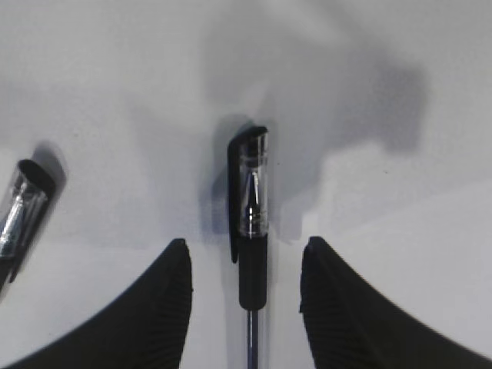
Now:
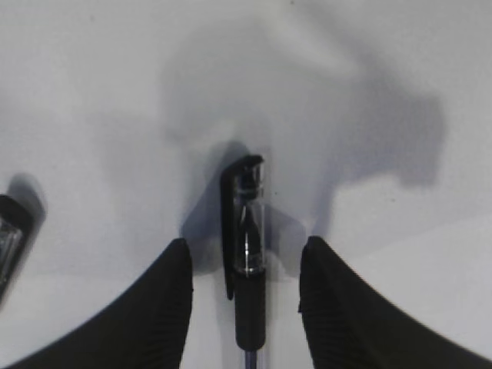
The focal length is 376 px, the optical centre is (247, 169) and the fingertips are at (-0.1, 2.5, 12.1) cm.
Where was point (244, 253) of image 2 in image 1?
[248, 218]
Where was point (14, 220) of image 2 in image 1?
[39, 184]
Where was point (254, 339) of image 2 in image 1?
[255, 299]
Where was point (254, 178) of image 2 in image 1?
[259, 147]
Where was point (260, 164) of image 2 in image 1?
[264, 134]
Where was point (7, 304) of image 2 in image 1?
[27, 265]
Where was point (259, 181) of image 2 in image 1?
[263, 149]
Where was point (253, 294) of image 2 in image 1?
[255, 256]
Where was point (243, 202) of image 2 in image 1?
[248, 170]
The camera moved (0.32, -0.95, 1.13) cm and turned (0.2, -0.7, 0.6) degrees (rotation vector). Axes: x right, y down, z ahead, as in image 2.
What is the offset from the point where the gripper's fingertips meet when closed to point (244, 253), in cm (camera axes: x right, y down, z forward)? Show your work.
In image 1: (248, 218)
Lens distortion: small
Corrected for the turn = (248, 218) rotated by (-0.2, 0.7, -0.6) degrees = (253, 219)
Parallax in y = 219 - 253 = -34 px
Pixels from centre = 219 - 169 = 50 px
Depth = (focal length * move down - pixels from centre * move ahead) / parallax = (376 * (-0.95) - 50 * 1.13) / (-34) = (-357.2 - 56.5) / (-34) = -413.7 / (-34) = 12.2 cm
Right of the camera = (x - centre x) * depth / focal length = (244 - 247) * 12.2 / 376 = -0.1 cm
Down from the camera = (y - centre y) * depth / focal length = (253 - 169) * 12.2 / 376 = 2.7 cm
From the fingertips = (right, down, depth) - fingertips = (-0.1, 2.7, 12.2) - (-0.1, 2.5, 12.1) = (0.0, 0.2, 0.1) cm
Would closing now pinch that exact spot? yes
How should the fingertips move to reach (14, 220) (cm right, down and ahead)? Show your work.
In image 1: (39, 184)
Lens distortion: small
Corrected for the turn = (39, 184) rotated by (-0.2, 0.7, -0.6) degrees = (45, 187)
Parallax in y = 187 - 220 = -33 px
Pixels from centre = 187 - 169 = 18 px
Depth = (focal length * move down - pixels from centre * move ahead) / parallax = (376 * (-0.95) - 18 * 1.13) / (-33) = (-357.2 - 20.34) / (-33) = -377.54 / (-33) = 11.4 cm
Right of the camera = (x - centre x) * depth / focal length = (14 - 247) * 11.4 / 376 = -7.1 cm
Down from the camera = (y - centre y) * depth / focal length = (220 - 169) * 11.4 / 376 = 1.5 cm
From the fingertips = (right, down, depth) - fingertips = (-7.1, 1.5, 11.4) - (-0.1, 2.5, 12.1) = (-7.0, -1.0, -0.7) cm
Would closing now pinch that exact spot? no
